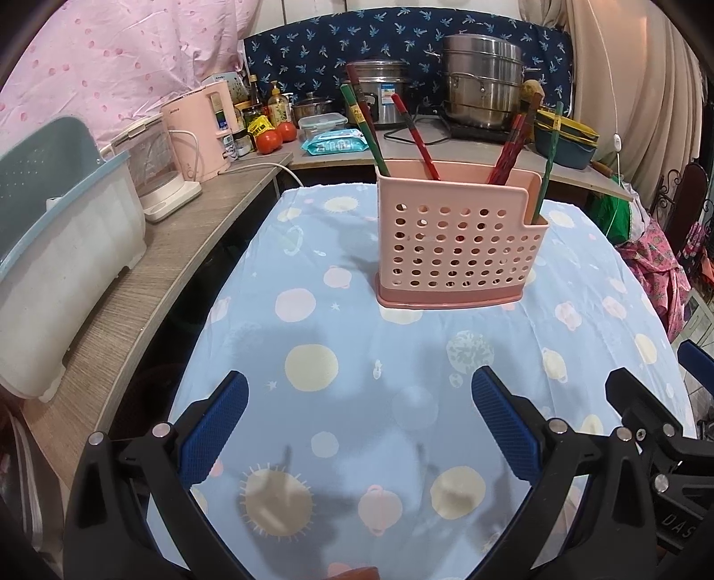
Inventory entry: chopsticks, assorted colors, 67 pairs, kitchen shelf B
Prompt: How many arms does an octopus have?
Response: An octopus has eight arms.

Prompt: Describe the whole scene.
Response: A table with a light blue patterned cloth stands in a kitchen area, with a perforated holder of colored sticks on it. Counters around it carry steel pots, small appliances and other kitchen items. Black gripper fingers with blue pads reach in from the bottom of the view.

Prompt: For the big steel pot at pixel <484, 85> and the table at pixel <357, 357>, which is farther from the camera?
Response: When the big steel pot at pixel <484, 85> and the table at pixel <357, 357> are compared by camera distance, the farther is the big steel pot.

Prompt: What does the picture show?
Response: It shows a gripper's view of a cloth-covered table with a holder of colored sticks, surrounded by kitchen counters.

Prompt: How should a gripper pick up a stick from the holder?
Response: Pinch its exposed upper end and lift upward.

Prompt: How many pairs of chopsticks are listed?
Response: 67 pairs

